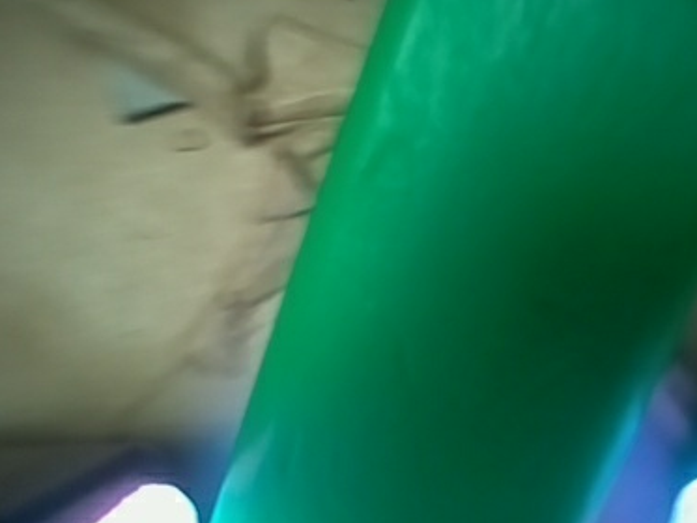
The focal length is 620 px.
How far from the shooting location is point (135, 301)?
9.0cm

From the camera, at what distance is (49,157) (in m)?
0.09

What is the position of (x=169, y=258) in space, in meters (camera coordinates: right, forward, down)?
(-0.025, 0.089, 0.000)

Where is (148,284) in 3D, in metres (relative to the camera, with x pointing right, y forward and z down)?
(-0.028, 0.090, 0.003)

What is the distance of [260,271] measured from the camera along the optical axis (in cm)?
8.9

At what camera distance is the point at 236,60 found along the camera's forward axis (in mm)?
85

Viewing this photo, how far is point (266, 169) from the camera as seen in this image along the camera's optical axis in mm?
87

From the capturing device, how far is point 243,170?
0.287ft

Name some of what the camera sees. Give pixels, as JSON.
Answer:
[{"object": "green block", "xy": [518, 320]}]

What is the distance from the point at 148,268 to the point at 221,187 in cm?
1.5

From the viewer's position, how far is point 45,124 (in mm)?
88

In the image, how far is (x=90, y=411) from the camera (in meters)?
0.09
